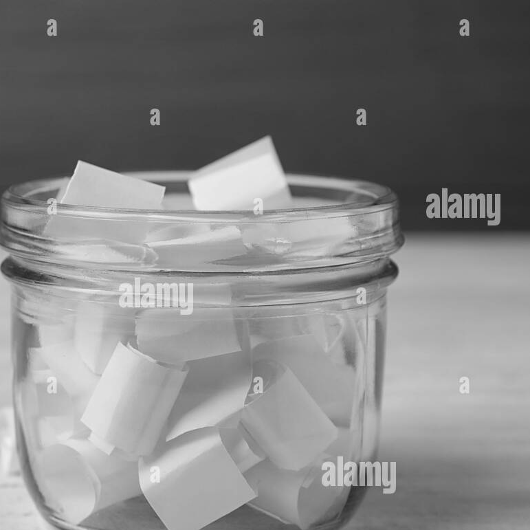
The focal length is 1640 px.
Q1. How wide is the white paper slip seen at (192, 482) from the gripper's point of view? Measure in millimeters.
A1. 22 mm.

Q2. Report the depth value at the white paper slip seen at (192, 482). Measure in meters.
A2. 0.366 m.

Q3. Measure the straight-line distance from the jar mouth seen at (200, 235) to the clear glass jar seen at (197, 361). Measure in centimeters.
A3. 2.9 cm.

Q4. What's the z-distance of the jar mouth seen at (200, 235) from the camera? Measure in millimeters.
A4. 367 mm.

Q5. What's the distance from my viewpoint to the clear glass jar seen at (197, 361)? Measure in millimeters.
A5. 373 mm.

